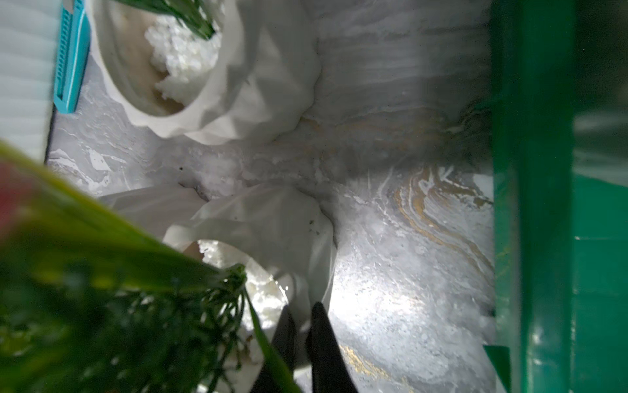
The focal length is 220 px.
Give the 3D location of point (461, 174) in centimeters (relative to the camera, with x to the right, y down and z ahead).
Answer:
(8.8, -1.0, 12.4)

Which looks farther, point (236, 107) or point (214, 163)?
point (214, 163)

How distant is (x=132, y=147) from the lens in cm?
22.0

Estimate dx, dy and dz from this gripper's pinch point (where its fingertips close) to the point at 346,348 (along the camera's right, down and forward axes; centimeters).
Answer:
(3.1, 6.3, 7.7)

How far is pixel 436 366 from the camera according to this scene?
0.489 ft

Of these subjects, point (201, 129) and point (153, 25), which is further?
point (153, 25)

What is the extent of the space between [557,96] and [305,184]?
0.398 ft

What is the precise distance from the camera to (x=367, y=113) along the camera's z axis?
0.445 feet

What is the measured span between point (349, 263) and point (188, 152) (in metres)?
0.161

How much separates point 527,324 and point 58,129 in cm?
43.2

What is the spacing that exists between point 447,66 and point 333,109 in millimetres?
64

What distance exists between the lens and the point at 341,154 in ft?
0.478

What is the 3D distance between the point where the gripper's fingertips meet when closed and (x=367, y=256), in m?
0.071

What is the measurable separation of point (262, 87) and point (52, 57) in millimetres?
286

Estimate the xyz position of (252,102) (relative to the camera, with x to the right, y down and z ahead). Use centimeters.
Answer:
(-2.3, -3.7, 9.6)

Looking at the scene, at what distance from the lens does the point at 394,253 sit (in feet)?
0.475

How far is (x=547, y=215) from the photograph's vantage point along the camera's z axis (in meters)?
0.068

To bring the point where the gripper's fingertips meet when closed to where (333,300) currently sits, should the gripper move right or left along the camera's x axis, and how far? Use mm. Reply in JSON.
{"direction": "right", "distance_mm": 21}

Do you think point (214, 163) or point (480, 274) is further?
point (214, 163)

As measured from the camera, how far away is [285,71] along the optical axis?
0.101 m

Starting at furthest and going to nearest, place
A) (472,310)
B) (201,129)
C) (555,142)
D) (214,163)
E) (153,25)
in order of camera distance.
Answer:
(214,163), (472,310), (153,25), (201,129), (555,142)

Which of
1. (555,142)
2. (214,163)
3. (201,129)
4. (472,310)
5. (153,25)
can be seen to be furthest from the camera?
(214,163)

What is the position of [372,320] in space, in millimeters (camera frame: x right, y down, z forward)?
(49, 86, 159)

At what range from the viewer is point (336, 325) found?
17.1cm

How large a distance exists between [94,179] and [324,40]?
29.1 centimetres

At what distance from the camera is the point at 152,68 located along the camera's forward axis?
0.115 metres

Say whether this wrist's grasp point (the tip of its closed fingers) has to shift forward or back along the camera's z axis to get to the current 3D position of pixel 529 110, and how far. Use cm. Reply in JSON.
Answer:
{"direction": "back", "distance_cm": 3.0}
